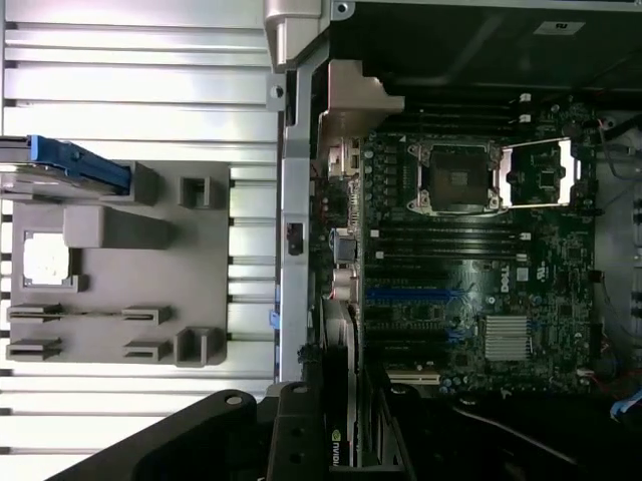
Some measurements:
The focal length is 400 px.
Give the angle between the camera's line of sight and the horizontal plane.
approx. 89 degrees
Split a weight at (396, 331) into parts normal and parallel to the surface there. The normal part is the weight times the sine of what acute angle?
approx. 88 degrees
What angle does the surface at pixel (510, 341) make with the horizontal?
approx. 4 degrees
